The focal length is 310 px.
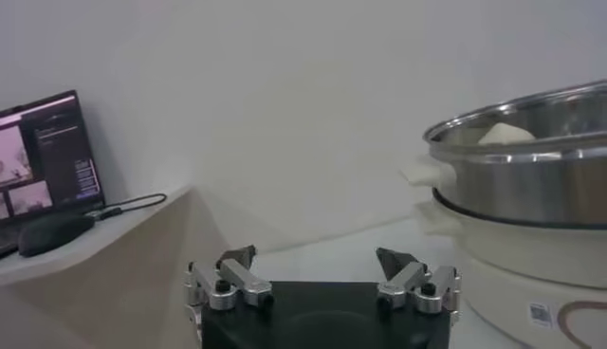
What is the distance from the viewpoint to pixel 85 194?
67.1 centimetres

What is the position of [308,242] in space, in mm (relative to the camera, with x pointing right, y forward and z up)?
(11, 693, -138)

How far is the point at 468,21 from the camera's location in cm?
59.7

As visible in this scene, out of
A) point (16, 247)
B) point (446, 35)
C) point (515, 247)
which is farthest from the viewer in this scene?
point (446, 35)

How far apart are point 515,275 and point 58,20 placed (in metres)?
0.92

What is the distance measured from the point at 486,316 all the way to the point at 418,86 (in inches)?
17.32

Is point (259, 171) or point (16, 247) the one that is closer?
point (16, 247)

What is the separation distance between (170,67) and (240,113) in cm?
17.7

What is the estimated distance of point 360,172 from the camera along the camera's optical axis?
0.66 meters

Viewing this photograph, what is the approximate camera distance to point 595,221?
0.750ft

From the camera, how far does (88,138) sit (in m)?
0.67

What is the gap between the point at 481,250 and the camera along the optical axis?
0.31 meters

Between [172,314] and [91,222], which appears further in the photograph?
[172,314]

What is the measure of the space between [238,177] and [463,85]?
499mm

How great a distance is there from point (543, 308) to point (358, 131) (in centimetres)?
43.8

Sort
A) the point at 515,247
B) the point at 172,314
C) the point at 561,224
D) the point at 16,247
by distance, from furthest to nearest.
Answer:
the point at 172,314, the point at 16,247, the point at 515,247, the point at 561,224

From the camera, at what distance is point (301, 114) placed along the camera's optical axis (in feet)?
2.13

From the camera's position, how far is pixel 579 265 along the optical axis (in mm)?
247

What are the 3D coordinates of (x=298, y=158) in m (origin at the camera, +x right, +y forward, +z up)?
(-0.011, 0.667, 0.044)

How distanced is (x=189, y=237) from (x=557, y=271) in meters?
0.67

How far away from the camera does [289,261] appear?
63.3cm

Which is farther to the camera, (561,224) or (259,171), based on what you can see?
(259,171)

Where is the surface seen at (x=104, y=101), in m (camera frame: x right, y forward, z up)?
(-0.439, 0.685, 0.171)
